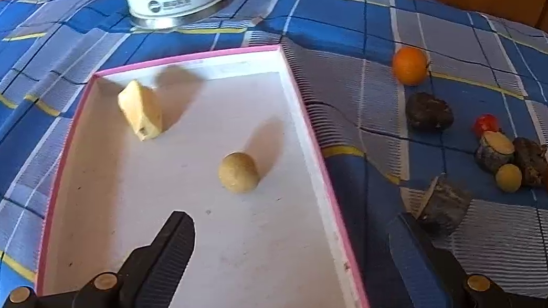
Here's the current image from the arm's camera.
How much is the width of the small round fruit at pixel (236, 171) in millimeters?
25 millimetres
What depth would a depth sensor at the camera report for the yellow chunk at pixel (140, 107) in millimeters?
227 millimetres
